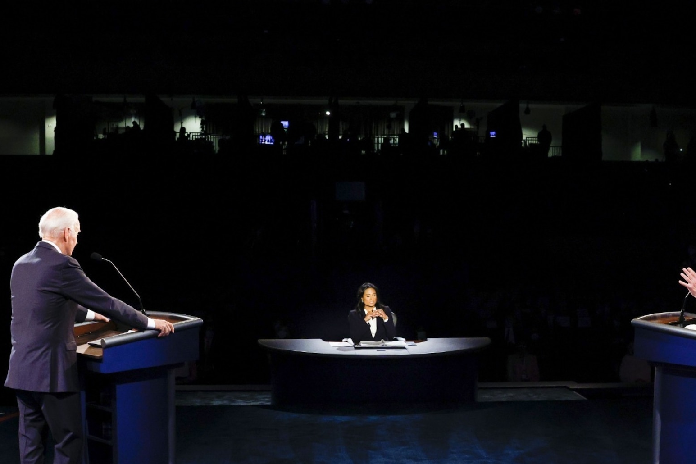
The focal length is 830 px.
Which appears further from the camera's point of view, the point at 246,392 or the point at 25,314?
the point at 246,392

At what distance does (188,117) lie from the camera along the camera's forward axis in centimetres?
2056

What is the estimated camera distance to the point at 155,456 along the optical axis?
203 inches

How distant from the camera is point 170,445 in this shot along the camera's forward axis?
17.2 ft

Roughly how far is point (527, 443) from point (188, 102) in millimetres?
15652

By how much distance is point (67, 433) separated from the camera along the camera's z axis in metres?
4.65

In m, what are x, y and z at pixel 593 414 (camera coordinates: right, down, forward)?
(2.39, 1.78, 7.86)

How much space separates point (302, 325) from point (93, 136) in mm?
6424

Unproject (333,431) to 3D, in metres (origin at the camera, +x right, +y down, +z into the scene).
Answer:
(-0.13, 1.79, 7.39)

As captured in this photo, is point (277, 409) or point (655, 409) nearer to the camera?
point (655, 409)

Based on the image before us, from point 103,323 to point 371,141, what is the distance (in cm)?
1049

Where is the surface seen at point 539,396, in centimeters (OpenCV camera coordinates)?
(208, 179, 886)

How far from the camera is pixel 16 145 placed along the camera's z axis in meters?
21.1

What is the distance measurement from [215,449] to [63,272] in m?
2.75

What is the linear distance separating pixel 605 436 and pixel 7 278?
9.42m

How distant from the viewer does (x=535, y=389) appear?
30.4 feet

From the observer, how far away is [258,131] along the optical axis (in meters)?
20.9

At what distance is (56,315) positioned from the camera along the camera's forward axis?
4647mm

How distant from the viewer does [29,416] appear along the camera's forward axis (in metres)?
4.68

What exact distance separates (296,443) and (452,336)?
493 cm
